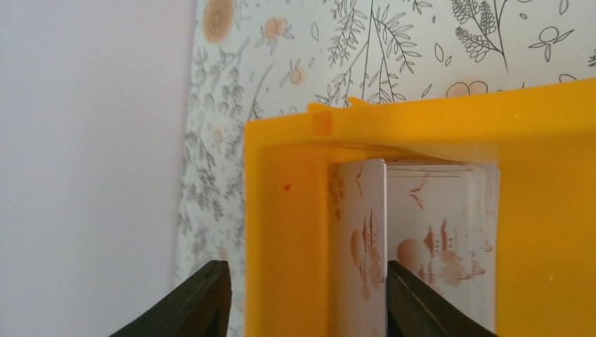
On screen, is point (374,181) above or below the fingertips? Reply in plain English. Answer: In the picture, point (374,181) is above the fingertips.
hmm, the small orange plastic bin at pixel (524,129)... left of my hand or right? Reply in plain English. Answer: For alignment with the small orange plastic bin at pixel (524,129), the direction of travel is right.
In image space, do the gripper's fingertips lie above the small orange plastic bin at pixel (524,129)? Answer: No.
